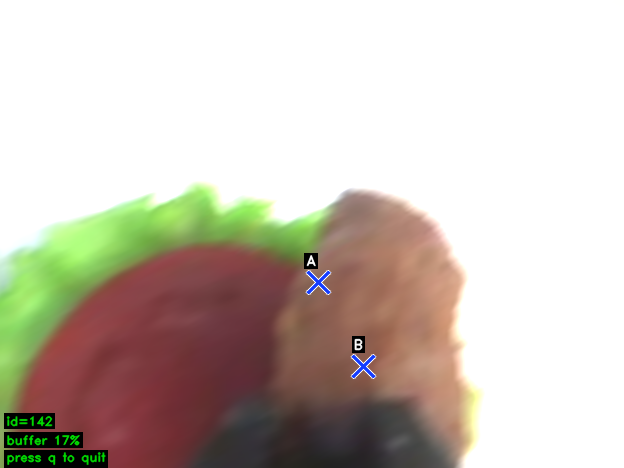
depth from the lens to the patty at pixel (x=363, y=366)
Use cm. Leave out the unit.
11.6
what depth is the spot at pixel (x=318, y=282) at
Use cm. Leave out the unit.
12.2
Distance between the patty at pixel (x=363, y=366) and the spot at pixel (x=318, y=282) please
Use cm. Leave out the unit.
1.3
